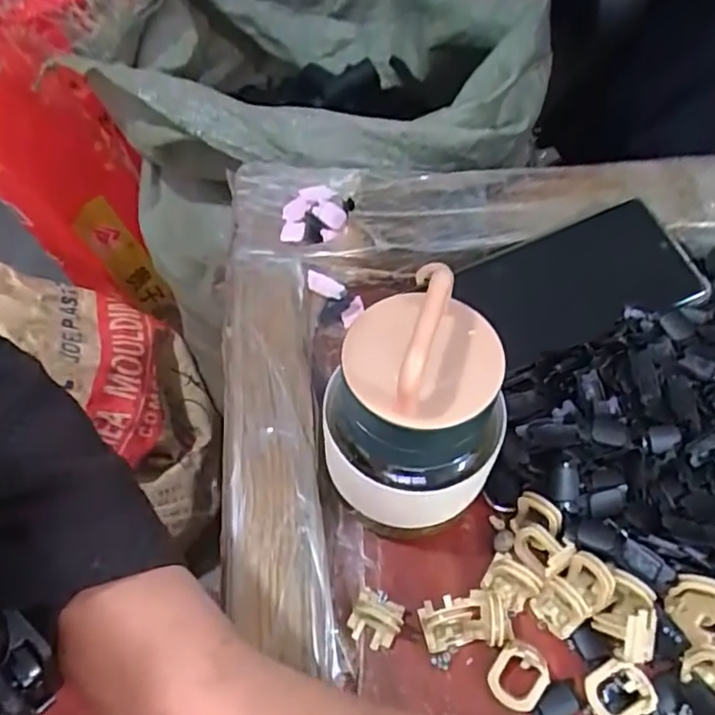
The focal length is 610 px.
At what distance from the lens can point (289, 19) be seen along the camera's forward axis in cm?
67.2

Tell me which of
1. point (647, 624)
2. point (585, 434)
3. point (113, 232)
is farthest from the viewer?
point (113, 232)

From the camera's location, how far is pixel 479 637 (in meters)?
0.27

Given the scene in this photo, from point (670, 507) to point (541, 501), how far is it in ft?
0.18

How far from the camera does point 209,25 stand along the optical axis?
718 mm

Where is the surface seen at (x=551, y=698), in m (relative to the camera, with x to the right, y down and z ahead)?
(0.083, 0.145, 0.260)

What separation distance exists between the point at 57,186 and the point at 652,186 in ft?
2.03

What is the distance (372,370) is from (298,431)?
101mm

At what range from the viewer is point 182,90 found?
18.61 inches

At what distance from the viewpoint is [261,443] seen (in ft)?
1.01

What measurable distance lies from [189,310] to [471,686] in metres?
0.50

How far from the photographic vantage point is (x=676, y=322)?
31.8cm

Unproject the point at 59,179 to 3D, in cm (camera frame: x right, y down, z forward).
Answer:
(-34.0, -20.2, 69.6)

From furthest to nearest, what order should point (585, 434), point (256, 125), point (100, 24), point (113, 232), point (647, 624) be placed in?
point (113, 232), point (100, 24), point (256, 125), point (585, 434), point (647, 624)

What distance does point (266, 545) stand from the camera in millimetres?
279

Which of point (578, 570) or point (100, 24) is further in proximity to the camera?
point (100, 24)

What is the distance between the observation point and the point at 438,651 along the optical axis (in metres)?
0.27

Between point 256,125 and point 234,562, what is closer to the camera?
point 234,562

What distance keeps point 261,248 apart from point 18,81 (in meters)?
0.46

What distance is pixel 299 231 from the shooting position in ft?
1.26

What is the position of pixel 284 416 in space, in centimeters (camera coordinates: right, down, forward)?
(-3.8, 3.1, 31.4)

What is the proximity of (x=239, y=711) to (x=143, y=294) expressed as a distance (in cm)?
79.6

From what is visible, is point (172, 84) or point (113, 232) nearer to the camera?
point (172, 84)
